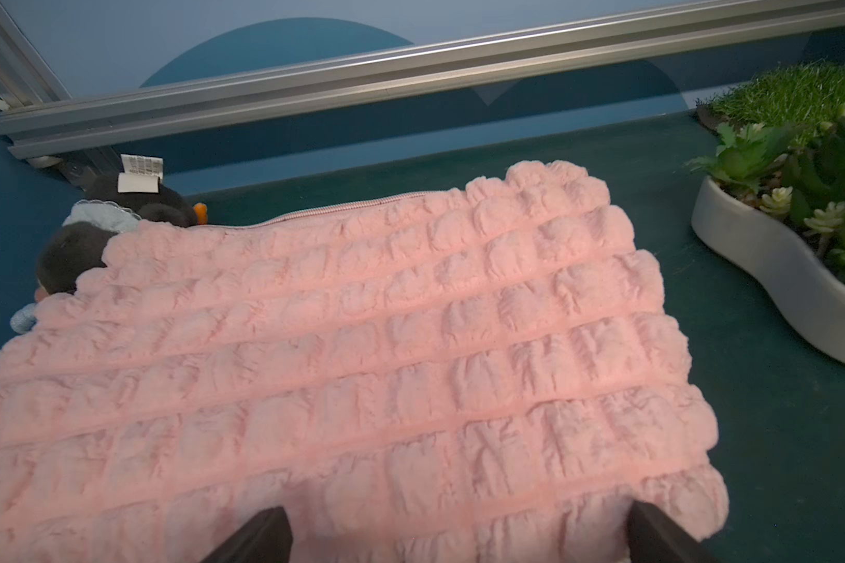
<question>From where the fingers are now, what move reaches the fluffy pink quilted pouch? Give all three directions. Answer in a sentence.</question>
<answer>Getting the fingertips onto the fluffy pink quilted pouch requires moving 1.7 centimetres left, 1.6 centimetres up and 3.9 centimetres forward.</answer>
